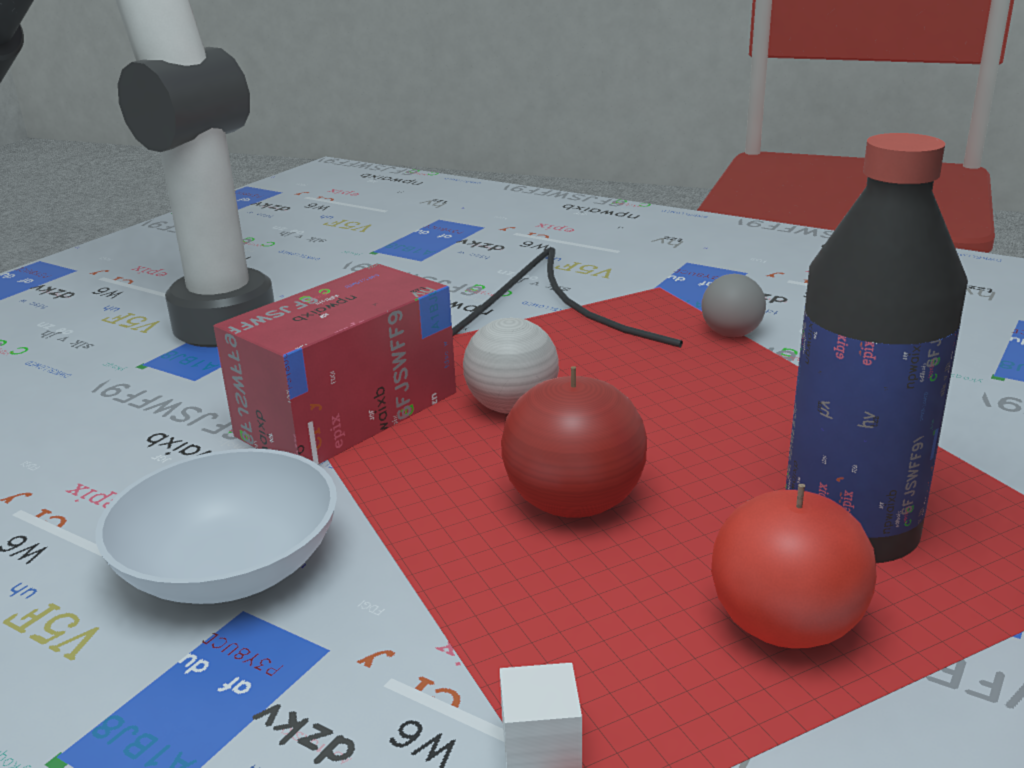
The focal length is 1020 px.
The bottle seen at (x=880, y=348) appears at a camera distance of 42 centimetres.
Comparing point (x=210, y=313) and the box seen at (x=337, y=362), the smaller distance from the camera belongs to the box seen at (x=337, y=362).
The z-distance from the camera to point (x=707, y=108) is 317 centimetres.
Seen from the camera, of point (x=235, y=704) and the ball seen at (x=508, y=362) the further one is the ball seen at (x=508, y=362).
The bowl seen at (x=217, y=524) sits 51 centimetres from the camera.
